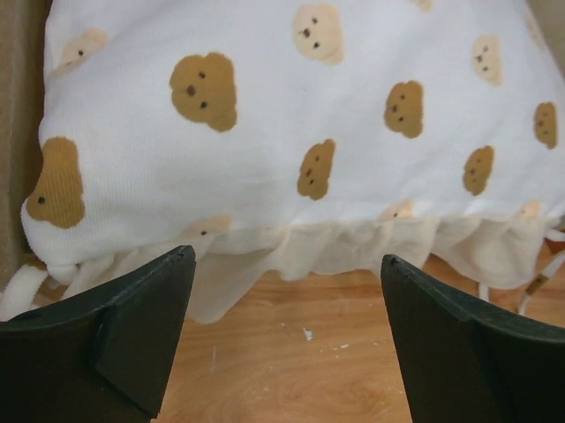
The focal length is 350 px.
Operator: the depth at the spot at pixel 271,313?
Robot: 13.1 inches.
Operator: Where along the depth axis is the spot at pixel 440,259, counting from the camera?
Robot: 17.1 inches.
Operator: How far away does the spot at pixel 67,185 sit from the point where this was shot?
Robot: 5.8 inches.
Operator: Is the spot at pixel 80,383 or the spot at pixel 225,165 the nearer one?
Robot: The spot at pixel 80,383.
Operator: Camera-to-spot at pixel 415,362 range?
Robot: 4.2 inches.
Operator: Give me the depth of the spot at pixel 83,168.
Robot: 5.9 inches.
